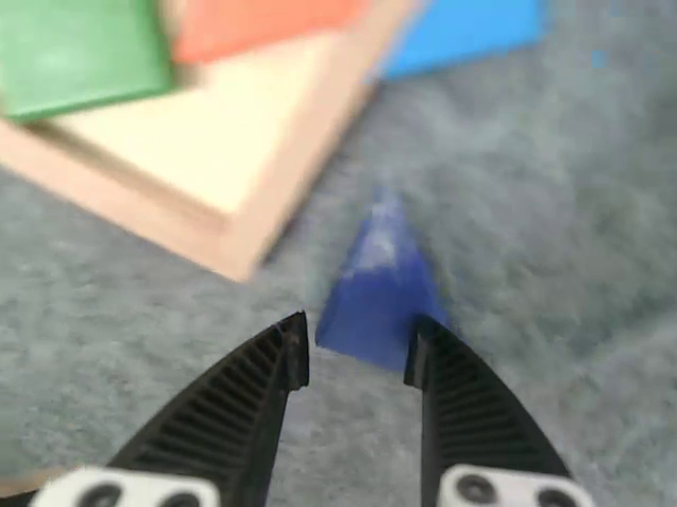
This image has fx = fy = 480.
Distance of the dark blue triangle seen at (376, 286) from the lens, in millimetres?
About 117 mm
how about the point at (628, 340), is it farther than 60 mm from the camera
Yes
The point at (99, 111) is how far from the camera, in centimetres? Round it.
About 10 cm
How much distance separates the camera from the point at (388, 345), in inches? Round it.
About 5 in
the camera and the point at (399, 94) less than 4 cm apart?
No
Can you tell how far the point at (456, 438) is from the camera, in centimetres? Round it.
About 9 cm
